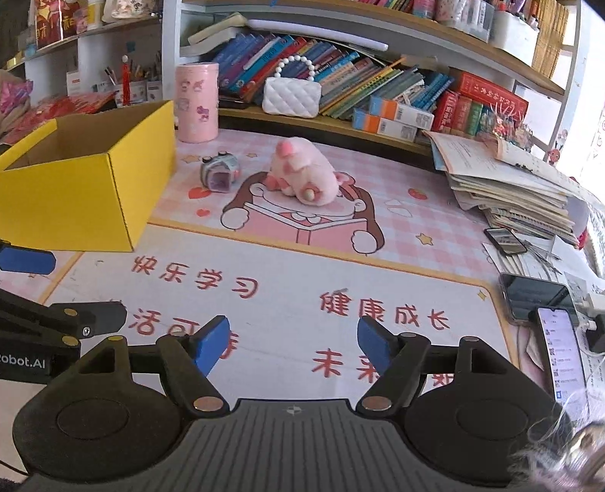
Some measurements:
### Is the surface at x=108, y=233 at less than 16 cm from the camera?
no

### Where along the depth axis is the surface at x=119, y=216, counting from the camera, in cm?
23.9 cm

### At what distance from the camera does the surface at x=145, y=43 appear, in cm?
70.6 cm

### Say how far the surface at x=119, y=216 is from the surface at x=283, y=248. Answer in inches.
7.0 in

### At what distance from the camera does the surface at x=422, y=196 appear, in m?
0.468 m

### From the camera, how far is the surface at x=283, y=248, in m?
0.313 m

